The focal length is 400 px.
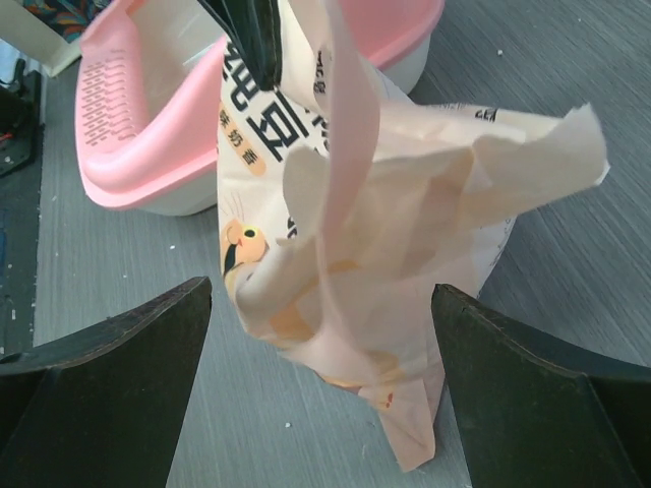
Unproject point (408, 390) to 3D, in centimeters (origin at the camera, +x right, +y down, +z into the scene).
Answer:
(5.2, 9.4, 25.4)

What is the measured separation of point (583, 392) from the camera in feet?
0.207

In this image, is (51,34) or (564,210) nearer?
(564,210)

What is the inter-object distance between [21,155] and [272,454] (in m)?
0.550

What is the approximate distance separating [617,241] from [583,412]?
0.848 feet

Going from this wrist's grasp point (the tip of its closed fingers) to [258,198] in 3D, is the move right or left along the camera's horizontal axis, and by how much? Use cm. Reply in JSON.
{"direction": "left", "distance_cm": 3.3}

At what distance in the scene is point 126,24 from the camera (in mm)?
436

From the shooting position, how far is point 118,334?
0.091 m

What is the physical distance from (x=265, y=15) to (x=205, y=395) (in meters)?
0.303

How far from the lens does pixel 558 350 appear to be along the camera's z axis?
84 millimetres

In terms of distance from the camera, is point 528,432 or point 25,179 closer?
point 528,432

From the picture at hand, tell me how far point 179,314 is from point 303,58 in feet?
0.290

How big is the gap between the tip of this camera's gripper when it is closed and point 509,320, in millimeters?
67

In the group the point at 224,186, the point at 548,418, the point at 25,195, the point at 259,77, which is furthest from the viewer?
the point at 25,195

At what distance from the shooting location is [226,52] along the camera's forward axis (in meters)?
0.185

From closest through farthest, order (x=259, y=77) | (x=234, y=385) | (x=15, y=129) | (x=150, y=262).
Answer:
1. (x=259, y=77)
2. (x=234, y=385)
3. (x=150, y=262)
4. (x=15, y=129)

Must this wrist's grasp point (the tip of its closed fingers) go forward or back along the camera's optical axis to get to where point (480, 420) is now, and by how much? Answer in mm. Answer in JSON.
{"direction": "back", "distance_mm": 46}

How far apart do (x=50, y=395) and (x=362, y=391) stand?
220 millimetres

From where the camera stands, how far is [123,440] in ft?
0.290

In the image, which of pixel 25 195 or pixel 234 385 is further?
pixel 25 195

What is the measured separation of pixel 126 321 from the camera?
10.1 centimetres

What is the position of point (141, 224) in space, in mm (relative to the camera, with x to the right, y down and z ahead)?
(-204, -21, 436)

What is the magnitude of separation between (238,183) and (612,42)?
0.327 m

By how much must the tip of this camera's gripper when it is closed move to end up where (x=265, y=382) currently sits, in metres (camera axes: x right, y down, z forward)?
(-0.046, 0.094, 0.169)

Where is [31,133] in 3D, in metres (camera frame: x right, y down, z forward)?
(-0.430, -0.160, 0.573)

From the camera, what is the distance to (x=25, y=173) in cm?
55.4

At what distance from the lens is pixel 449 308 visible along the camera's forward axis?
13.0cm
